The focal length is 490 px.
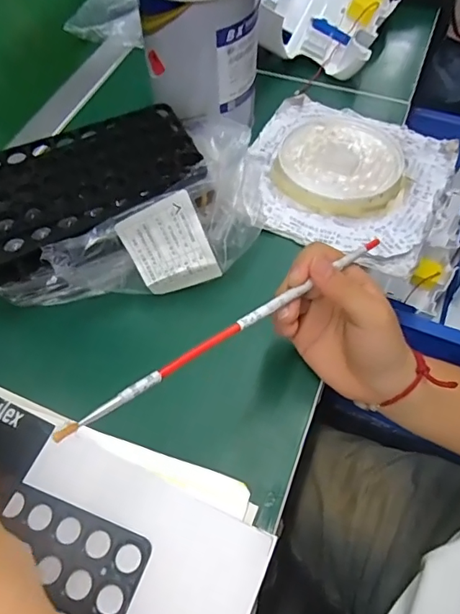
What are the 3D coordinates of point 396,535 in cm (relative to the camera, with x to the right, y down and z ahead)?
(15.9, 21.8, 47.0)

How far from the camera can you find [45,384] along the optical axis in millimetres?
379

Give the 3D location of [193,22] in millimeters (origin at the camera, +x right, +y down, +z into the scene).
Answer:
(-30, -233, 411)

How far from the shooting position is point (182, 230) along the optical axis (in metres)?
0.385

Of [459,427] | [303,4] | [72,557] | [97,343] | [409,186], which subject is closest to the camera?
[72,557]

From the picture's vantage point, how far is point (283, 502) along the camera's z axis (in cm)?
32.6

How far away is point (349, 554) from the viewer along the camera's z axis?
0.482 metres

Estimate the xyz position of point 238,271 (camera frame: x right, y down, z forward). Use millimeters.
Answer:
(7, -30, 430)

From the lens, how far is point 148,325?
1.343ft

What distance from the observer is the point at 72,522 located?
31.0cm

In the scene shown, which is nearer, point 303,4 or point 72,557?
point 72,557

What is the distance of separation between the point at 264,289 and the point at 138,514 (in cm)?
20.6

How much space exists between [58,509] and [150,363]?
129mm

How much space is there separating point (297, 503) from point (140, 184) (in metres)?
0.371

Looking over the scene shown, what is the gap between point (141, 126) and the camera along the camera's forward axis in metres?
0.423

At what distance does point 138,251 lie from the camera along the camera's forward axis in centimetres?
38.6

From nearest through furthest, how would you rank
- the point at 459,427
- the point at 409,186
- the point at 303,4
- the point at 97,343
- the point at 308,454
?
the point at 459,427 → the point at 97,343 → the point at 409,186 → the point at 308,454 → the point at 303,4

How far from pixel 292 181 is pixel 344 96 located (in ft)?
0.557

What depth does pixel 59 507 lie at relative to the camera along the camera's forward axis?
31.5cm

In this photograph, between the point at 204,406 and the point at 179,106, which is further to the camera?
the point at 179,106

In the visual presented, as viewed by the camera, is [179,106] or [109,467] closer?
[109,467]

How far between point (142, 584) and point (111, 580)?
0.020m

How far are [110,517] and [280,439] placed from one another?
12.7cm
